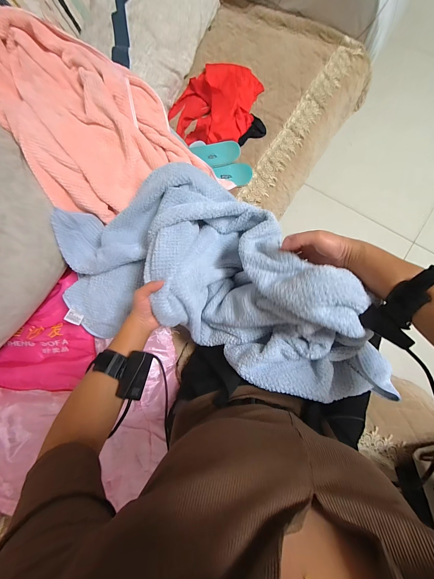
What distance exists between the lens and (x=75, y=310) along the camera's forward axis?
0.500 metres

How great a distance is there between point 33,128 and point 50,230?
192 mm

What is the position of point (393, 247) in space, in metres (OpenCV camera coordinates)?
(0.657, -0.158, 0.901)

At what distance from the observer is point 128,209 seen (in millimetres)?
468

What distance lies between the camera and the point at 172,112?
0.632 m

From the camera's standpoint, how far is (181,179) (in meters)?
0.437

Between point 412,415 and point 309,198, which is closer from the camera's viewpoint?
point 412,415

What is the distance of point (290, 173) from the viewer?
0.609 m

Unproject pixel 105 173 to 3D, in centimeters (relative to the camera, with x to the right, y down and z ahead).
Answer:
(-22.7, -23.7, 49.4)

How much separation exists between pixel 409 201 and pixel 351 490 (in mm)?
1393

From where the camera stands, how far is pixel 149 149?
526 mm

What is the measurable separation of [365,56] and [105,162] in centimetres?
69.6

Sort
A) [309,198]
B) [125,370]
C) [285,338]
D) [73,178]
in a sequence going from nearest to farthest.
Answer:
[125,370] < [285,338] < [73,178] < [309,198]

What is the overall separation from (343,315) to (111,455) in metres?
0.556

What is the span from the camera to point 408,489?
46.3 cm

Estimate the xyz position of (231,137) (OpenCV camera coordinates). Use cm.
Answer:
(3.4, -35.7, 56.8)

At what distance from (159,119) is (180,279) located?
42.1 centimetres

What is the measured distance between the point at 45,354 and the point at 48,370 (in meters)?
0.045

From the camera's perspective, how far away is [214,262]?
0.497 meters

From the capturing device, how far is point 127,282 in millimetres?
505

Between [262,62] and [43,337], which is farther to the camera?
[262,62]

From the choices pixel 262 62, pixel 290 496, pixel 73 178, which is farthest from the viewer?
pixel 262 62
